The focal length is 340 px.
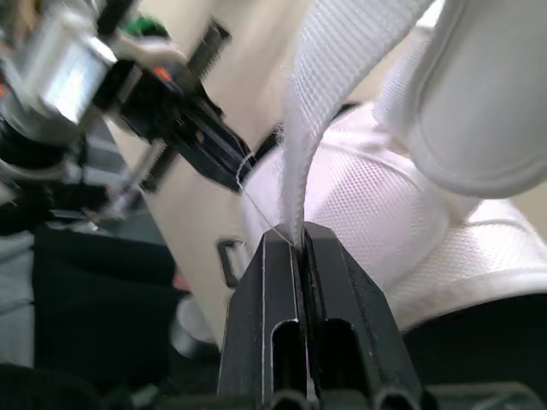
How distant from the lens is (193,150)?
0.196 metres

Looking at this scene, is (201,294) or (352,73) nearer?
(352,73)

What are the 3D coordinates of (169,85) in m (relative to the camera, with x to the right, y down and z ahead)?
(-0.056, -0.065, 0.175)

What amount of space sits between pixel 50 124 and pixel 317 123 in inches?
9.04

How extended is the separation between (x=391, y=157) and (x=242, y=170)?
0.311 feet

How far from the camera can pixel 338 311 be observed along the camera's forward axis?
6.2cm

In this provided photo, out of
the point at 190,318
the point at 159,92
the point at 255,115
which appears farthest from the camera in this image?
the point at 190,318

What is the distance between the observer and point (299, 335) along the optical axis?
6.1cm

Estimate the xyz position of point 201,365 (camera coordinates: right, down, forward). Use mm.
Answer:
(-85, 184, 383)

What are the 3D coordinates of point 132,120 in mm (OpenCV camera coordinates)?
(-79, -49, 185)

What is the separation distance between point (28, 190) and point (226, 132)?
207 millimetres

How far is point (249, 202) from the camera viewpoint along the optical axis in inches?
5.98

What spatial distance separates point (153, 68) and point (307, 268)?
0.494 ft

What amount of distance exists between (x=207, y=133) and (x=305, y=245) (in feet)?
0.426

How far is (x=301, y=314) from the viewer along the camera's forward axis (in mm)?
62

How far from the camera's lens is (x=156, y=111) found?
182mm

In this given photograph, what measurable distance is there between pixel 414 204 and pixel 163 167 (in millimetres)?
178

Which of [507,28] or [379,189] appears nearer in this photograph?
[507,28]

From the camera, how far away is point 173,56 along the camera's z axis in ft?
0.603

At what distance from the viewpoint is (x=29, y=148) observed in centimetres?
24.9

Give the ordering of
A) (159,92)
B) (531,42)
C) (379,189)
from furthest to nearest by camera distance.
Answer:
(159,92) > (379,189) > (531,42)

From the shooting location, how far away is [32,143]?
0.806 feet

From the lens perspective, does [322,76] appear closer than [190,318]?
Yes
